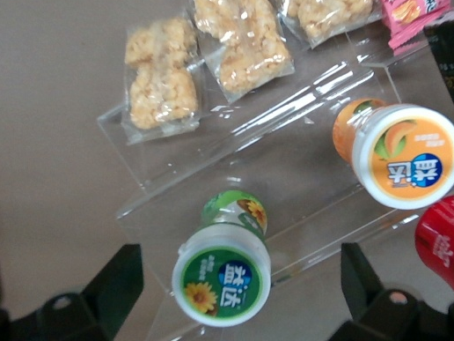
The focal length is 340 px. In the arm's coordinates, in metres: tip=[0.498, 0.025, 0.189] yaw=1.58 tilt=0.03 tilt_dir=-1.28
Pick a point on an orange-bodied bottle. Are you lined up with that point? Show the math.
Orange-bodied bottle: at (400, 148)
Going straight down, the gripper lands at: (262, 156)
Gap right in the image: about 0.079 m
Gap up in the image: about 0.038 m
Image right, in the arm's axes = (cos(yaw), sin(yaw)) = (cos(1.58), sin(1.58)) = (-0.009, 1.000)
Image up, in the arm's axes = (-sin(yaw), cos(yaw)) = (-1.000, -0.009)
Move = gap right * image right + gap up * image up = 0.079 * (-0.009, 1.000) + 0.038 * (-1.000, -0.009) = (-0.039, 0.079) m
Goal = tip + move = (0.498, 0.025) + (-0.039, 0.079) = (0.459, 0.104) m
Length of the move = sqrt((-0.039)^2 + 0.079^2) = 0.088 m
Lined up (within 0.02 m)? 0.088 >= 0.02, so no
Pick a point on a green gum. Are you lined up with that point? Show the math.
Green gum: at (223, 270)
Going straight down, the gripper lands at: (262, 156)
Gap right in the image: about -0.015 m
Gap up in the image: about -0.027 m
Image right, in the arm's axes = (cos(yaw), sin(yaw)) = (cos(1.58), sin(1.58)) = (-0.009, 1.000)
Image up, in the arm's axes = (-sin(yaw), cos(yaw)) = (-1.000, -0.009)
Move = gap right * image right + gap up * image up = -0.015 * (-0.009, 1.000) + (-0.027) * (-1.000, -0.009) = (0.027, -0.015) m
Goal = tip + move = (0.498, 0.025) + (0.027, -0.015) = (0.525, 0.010) m
Length of the move = sqrt(0.027^2 + (-0.015)^2) = 0.031 m
Lined up (within 0.02 m)? 0.031 >= 0.02, so no
